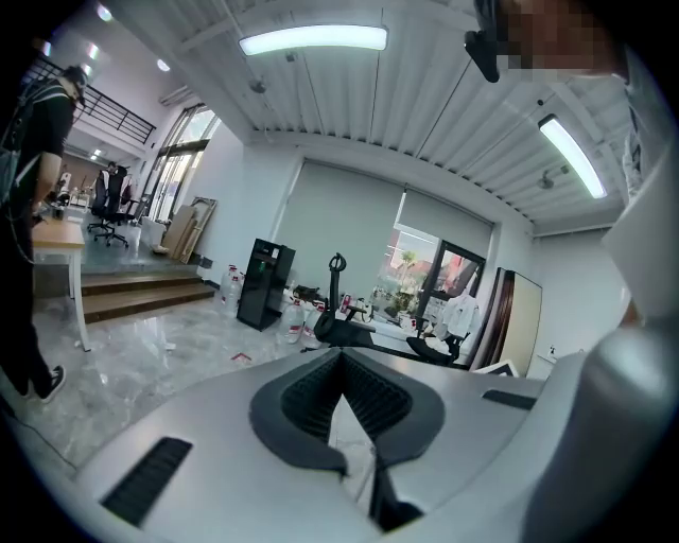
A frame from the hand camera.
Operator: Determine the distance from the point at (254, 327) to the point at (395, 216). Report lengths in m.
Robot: I get 2.524 m.
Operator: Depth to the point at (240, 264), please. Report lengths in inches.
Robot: About 91.9 in.
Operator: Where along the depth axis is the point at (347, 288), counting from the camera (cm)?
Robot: Estimated at 242.0 cm.
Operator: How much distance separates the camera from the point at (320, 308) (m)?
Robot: 1.870 m, roughly.
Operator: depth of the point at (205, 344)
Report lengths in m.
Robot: Around 1.154 m.
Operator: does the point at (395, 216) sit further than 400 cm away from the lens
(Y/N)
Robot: N
